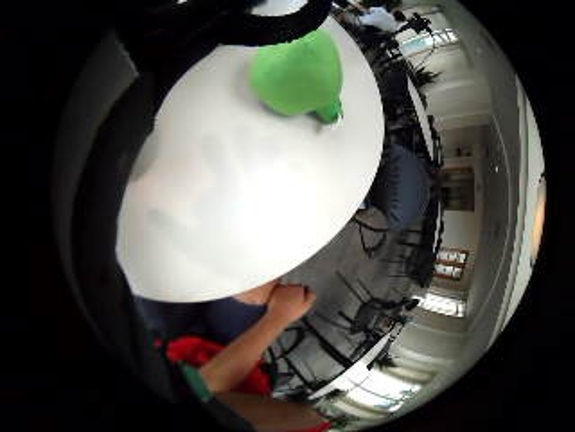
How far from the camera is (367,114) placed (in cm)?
31.6

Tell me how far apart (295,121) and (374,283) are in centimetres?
299.3

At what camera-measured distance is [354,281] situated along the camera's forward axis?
1.788m

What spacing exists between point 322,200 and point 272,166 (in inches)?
4.12

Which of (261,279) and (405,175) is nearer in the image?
(261,279)

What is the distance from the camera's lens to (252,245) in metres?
0.176

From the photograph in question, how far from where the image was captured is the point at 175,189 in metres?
0.126

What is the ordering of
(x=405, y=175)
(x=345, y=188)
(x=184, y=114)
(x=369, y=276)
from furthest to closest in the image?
(x=369, y=276) → (x=405, y=175) → (x=345, y=188) → (x=184, y=114)

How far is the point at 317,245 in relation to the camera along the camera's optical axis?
23.3 cm

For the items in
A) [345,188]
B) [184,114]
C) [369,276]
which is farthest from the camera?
[369,276]

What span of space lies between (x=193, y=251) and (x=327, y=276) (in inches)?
66.82

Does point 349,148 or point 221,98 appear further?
point 349,148

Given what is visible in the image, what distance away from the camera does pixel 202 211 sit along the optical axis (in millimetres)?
144

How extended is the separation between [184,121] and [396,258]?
347.7 centimetres

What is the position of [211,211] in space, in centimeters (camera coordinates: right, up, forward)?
(-9.8, -0.4, 14.9)

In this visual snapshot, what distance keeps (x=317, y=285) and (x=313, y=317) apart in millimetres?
564

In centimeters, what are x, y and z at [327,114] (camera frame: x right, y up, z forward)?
(5.4, 14.0, 17.4)

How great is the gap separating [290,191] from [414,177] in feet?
3.550

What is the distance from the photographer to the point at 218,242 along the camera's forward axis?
0.505ft

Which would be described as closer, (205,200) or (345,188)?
(205,200)

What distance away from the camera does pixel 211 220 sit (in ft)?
0.489

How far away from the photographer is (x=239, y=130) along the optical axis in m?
0.159

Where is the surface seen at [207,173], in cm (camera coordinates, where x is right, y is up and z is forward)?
(-10.2, 4.1, 14.5)
